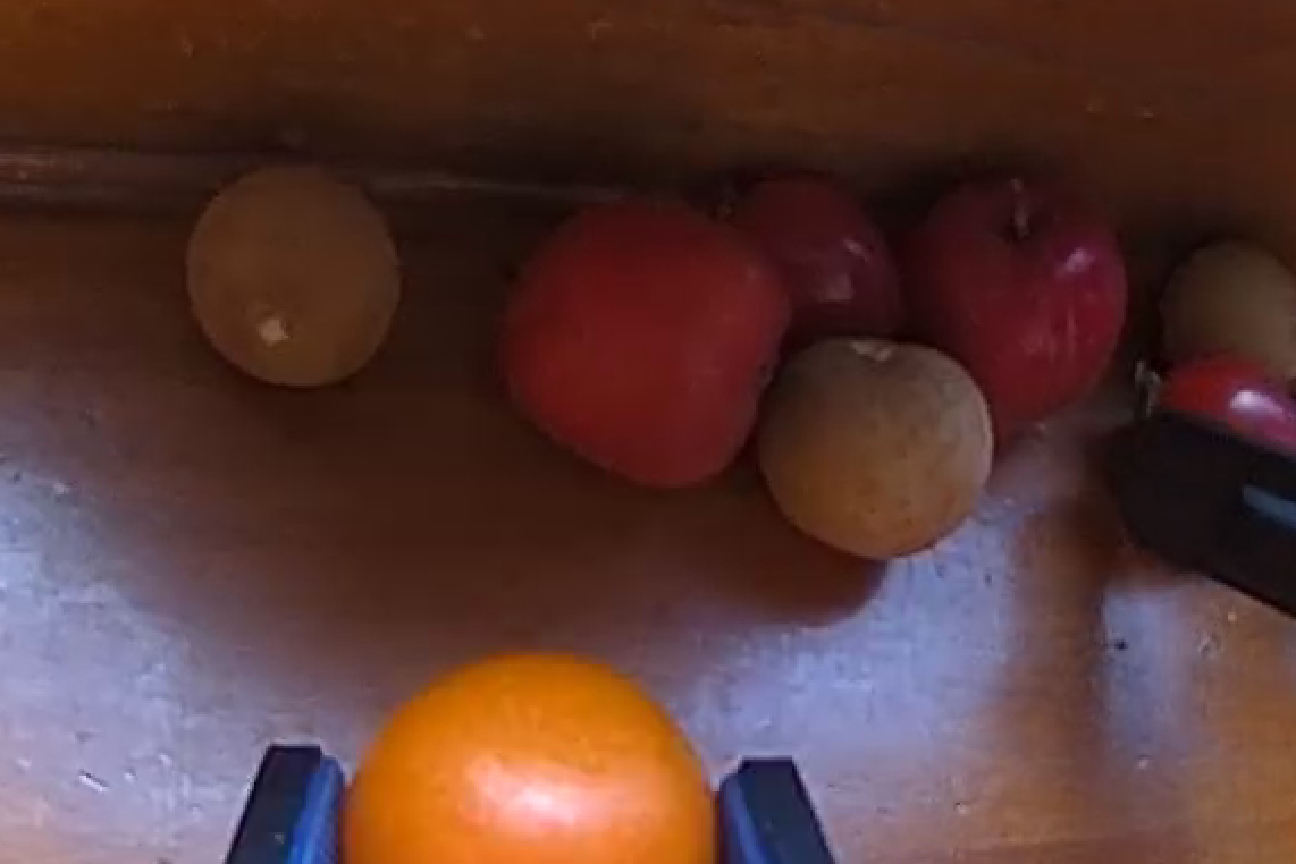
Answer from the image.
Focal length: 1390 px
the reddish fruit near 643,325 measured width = 29 millimetres.
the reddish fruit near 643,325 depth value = 147 millimetres.
